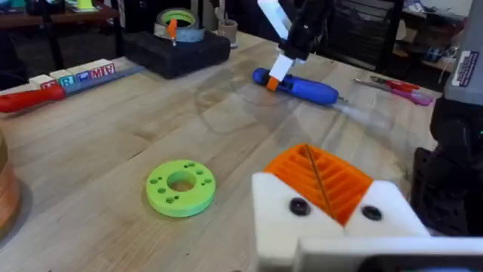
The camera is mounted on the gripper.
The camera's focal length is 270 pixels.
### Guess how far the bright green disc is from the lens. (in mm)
approx. 376 millimetres

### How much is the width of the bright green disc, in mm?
approx. 84 millimetres

